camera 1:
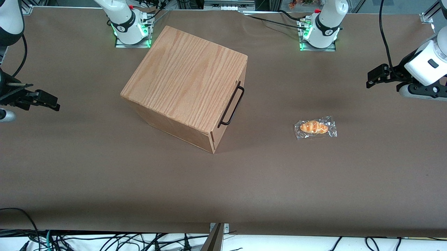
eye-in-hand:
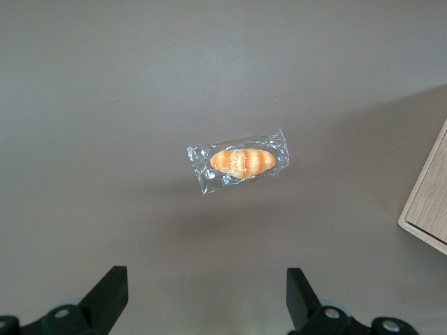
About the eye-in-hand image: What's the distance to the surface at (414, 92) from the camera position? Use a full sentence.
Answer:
The surface at (414, 92) sits 55.6cm from the camera.
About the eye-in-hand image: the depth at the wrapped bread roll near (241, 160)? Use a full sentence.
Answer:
The wrapped bread roll near (241, 160) is at a depth of 55.7cm.
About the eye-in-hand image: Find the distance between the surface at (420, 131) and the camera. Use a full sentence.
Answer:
The surface at (420, 131) sits 57.2cm from the camera.
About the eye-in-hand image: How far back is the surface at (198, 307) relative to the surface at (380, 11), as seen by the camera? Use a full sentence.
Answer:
Subtracting the depth of the surface at (380, 11) from that of the surface at (198, 307) gives 12.0cm.
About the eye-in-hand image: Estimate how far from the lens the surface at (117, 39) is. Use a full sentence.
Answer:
The camera sees the surface at (117, 39) at a depth of 52.6cm.
